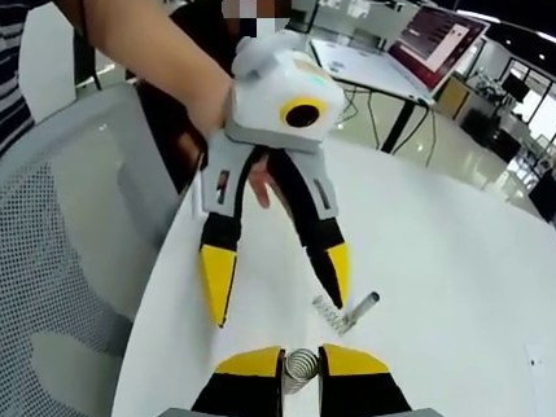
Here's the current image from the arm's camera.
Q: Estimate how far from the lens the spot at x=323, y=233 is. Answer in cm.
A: That's 20 centimeters.
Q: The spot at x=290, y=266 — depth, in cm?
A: Looks like 32 centimeters.
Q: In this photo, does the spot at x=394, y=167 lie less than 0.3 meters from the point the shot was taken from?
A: No.
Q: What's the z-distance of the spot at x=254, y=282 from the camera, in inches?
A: That's 11 inches.
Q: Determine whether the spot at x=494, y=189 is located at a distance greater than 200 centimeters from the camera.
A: Yes.
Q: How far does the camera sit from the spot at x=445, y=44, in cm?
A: 49 centimeters, roughly.
